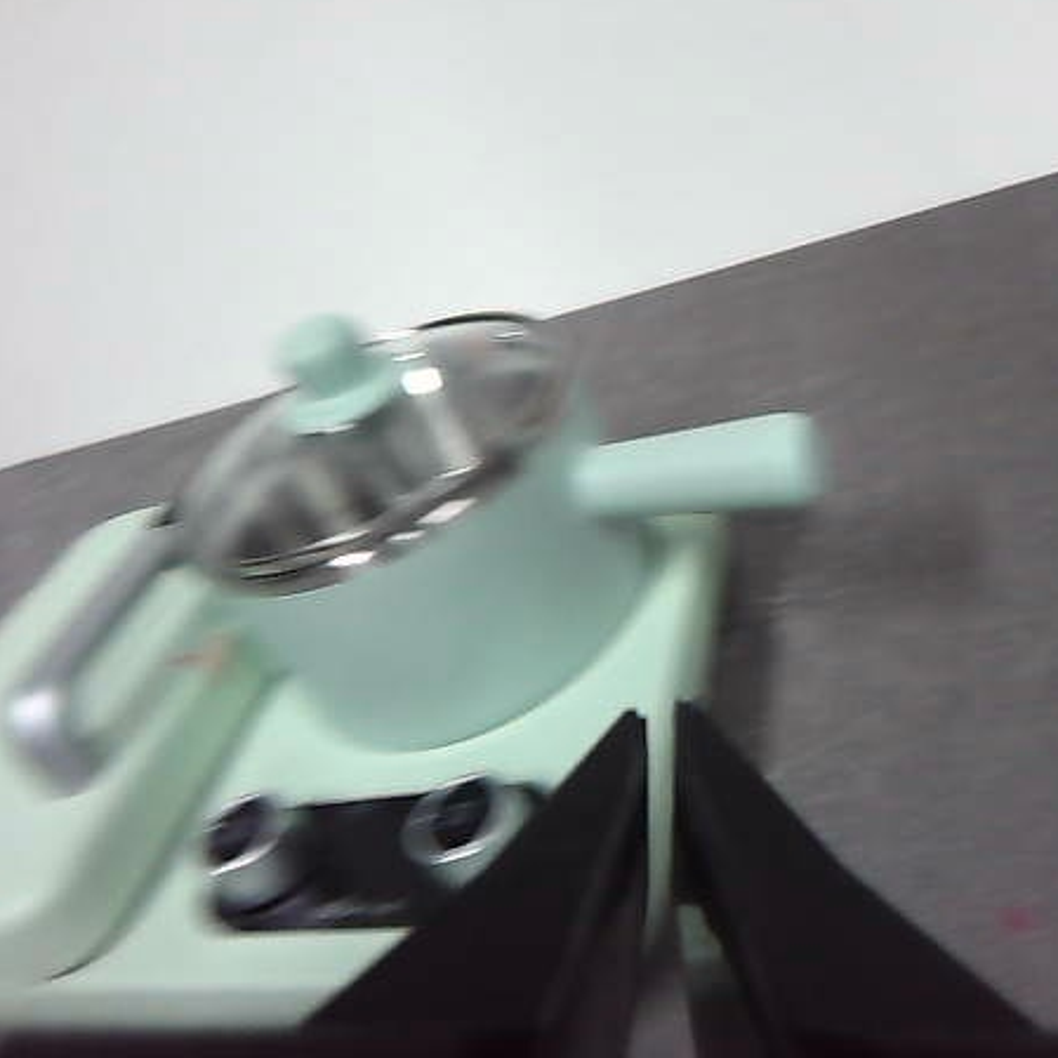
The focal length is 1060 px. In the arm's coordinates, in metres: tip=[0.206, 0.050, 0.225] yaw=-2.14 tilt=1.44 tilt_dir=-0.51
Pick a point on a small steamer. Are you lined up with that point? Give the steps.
Small steamer: at (448, 599)
Going straight down, the gripper lands: below the image
Error right in the image ~ -0.110 m
Error up in the image ~ 0.194 m
Image right, in the arm's axes = (cos(yaw), sin(yaw)) = (cos(-2.14), sin(-2.14)) = (-0.539, -0.842)
Image up, in the arm's axes = (-sin(yaw), cos(yaw)) = (0.842, -0.539)
Move = error right * image right + error up * image up = -0.110 * (-0.539, -0.842) + 0.194 * (0.842, -0.539) = (0.223, -0.012) m
Target = tip + move = (0.206, 0.050) + (0.223, -0.012) = (0.429, 0.038) m
Length of the move = sqrt(0.223**2 + (-0.012)**2) = 0.223 m
Lined up (within 0.02 m)? 0.223 >= 0.02, so no
